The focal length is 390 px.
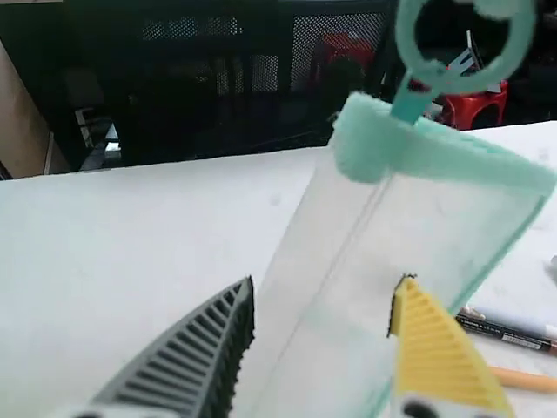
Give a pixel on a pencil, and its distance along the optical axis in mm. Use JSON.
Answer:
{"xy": [526, 379], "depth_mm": 282}

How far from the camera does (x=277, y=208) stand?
426 millimetres

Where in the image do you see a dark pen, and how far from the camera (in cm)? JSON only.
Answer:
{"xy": [506, 333], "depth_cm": 31.4}

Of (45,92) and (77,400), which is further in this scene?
(45,92)

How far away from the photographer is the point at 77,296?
13.02 inches

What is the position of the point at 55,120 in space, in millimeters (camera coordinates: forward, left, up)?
(1380, 783, 316)

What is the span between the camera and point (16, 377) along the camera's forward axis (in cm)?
27.6

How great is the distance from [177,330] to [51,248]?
1.080ft

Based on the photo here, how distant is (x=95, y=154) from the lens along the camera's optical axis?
1.584 meters

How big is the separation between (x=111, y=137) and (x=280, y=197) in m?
0.436

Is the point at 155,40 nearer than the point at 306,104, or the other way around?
the point at 155,40

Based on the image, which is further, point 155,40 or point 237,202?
point 155,40

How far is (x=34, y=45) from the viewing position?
131.3 centimetres

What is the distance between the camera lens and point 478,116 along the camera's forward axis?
1787 millimetres

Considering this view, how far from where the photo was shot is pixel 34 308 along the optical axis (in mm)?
319

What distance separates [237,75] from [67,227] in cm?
32.1

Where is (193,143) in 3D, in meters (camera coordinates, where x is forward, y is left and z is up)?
(0.662, 0.144, 0.114)

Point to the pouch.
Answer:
[409,199]

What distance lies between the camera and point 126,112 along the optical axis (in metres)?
0.611

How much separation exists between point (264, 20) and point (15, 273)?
39.4cm
